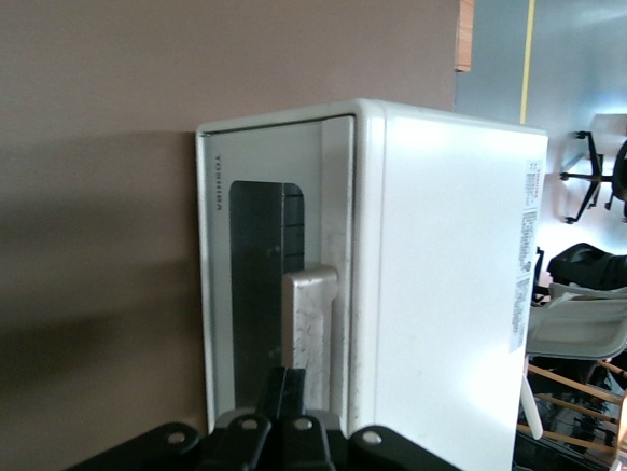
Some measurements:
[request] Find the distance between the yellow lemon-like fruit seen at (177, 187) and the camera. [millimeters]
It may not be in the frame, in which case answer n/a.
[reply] n/a
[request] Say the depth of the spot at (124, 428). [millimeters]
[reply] 341 millimetres
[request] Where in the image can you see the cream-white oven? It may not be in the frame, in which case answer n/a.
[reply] (444, 286)
